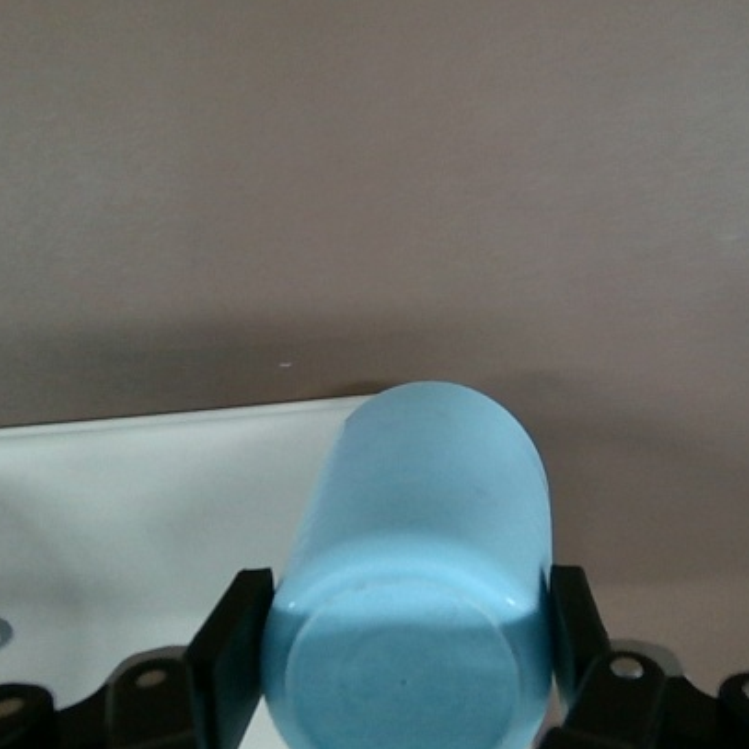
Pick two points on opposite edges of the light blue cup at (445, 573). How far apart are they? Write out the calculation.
Physical span ≈ 5.3 cm
Edges: (286, 573), (549, 573)
Span in the image = 549 − 286 = 263 px
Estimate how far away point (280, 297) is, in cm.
25.5
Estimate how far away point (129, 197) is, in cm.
25.1
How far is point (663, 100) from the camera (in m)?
0.249
